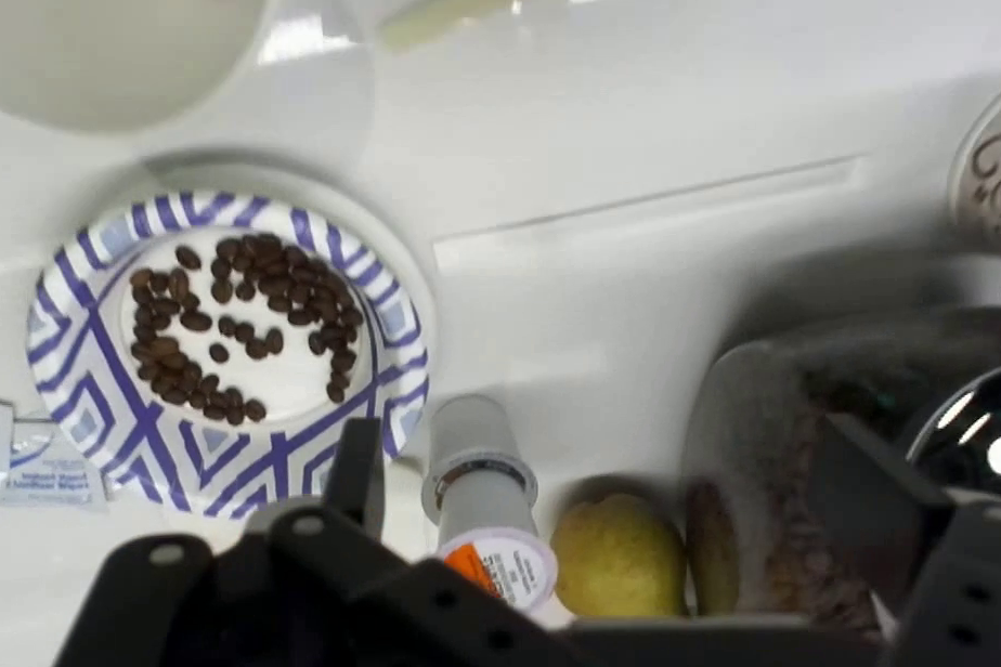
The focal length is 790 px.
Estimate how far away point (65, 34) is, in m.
0.232
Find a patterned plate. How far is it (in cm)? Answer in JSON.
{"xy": [215, 469], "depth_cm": 34.9}
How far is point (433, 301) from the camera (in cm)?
33.5
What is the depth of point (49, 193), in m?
0.298
